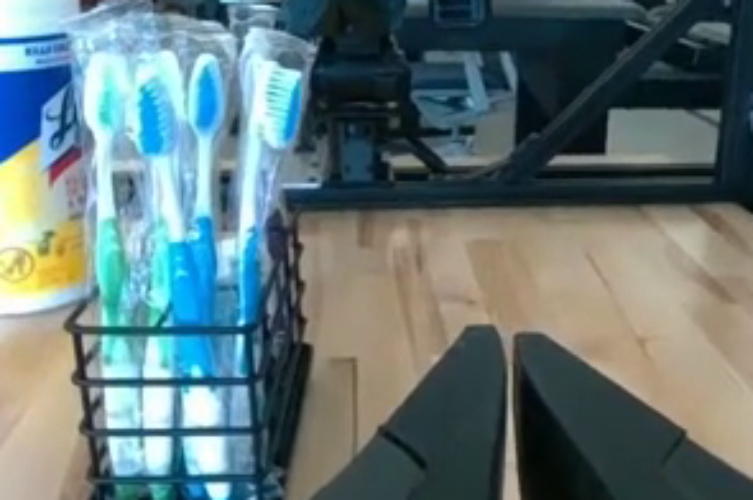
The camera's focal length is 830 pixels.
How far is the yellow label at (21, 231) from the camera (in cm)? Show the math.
Physical span ≈ 9.5 cm
Edge pixels: (19, 154), (23, 294)
Span in pixels = √((23 - 19)² + (294 - 154)²) = 140 px
Depth = focal length · physical span / span in pixels = 830 · 9.5 / 140 = 56.3 cm
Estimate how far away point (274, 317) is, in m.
0.383
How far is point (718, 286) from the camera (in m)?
0.597
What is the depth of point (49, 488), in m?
0.385
